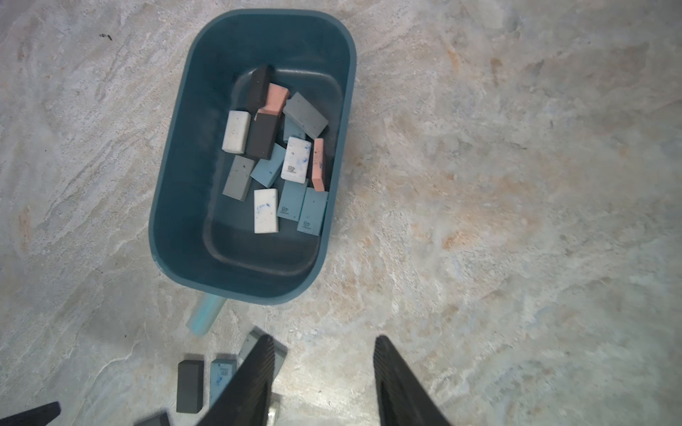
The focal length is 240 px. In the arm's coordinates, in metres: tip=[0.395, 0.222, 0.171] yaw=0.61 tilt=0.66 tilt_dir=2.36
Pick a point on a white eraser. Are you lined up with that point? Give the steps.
White eraser: at (264, 196)
Where the gripper would land if it went straight down: (348, 295)
Offset right in the image: about -0.087 m
Offset up in the image: about 0.096 m
Image right, in the arm's axes = (cos(yaw), sin(yaw)) = (cos(0.61), sin(0.61)) = (0.820, 0.573)
Image up, in the arm's axes = (-sin(yaw), cos(yaw)) = (-0.573, 0.820)
Move = offset right * image right + offset up * image up = -0.087 * (0.820, 0.573) + 0.096 * (-0.573, 0.820) = (-0.126, 0.029) m
Goal = tip + move = (0.395, 0.222) + (-0.126, 0.029) = (0.269, 0.251) m
Distance to move = sqrt((-0.126)^2 + 0.029^2) = 0.129 m
Lined up (within 0.02 m)? 0.129 >= 0.02, so no
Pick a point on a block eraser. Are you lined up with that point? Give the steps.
Block eraser: at (299, 110)
Where the gripper would land if it went straight down: (348, 295)
Offset right in the image: about -0.046 m
Offset up in the image: about 0.176 m
Image right, in the arm's axes = (cos(yaw), sin(yaw)) = (cos(0.61), sin(0.61)) = (0.820, 0.573)
Image up, in the arm's axes = (-sin(yaw), cos(yaw)) = (-0.573, 0.820)
Move = offset right * image right + offset up * image up = -0.046 * (0.820, 0.573) + 0.176 * (-0.573, 0.820) = (-0.139, 0.118) m
Goal = tip + move = (0.395, 0.222) + (-0.139, 0.118) = (0.256, 0.340) m
Distance to move = sqrt((-0.139)^2 + 0.118^2) = 0.182 m
Lined up (within 0.02 m)? 0.182 >= 0.02, so no
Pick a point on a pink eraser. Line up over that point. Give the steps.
Pink eraser: at (278, 93)
Where the gripper would land if it went straight down: (348, 295)
Offset right in the image: about -0.073 m
Offset up in the image: about 0.204 m
Image right, in the arm's axes = (cos(yaw), sin(yaw)) = (cos(0.61), sin(0.61)) = (0.820, 0.573)
Image up, in the arm's axes = (-sin(yaw), cos(yaw)) = (-0.573, 0.820)
Move = offset right * image right + offset up * image up = -0.073 * (0.820, 0.573) + 0.204 * (-0.573, 0.820) = (-0.177, 0.125) m
Goal = tip + move = (0.395, 0.222) + (-0.177, 0.125) = (0.218, 0.347) m
Distance to move = sqrt((-0.177)^2 + 0.125^2) = 0.217 m
Lined up already (within 0.02 m)? 0.217 >= 0.02, so no
